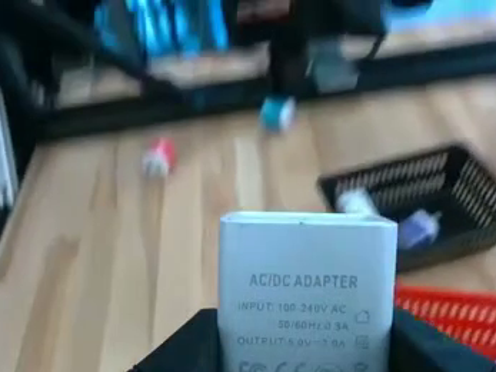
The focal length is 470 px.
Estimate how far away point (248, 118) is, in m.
0.625
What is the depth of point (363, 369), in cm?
9.3
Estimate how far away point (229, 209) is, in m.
0.512
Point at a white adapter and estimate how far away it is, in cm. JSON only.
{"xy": [305, 262], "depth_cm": 9.0}
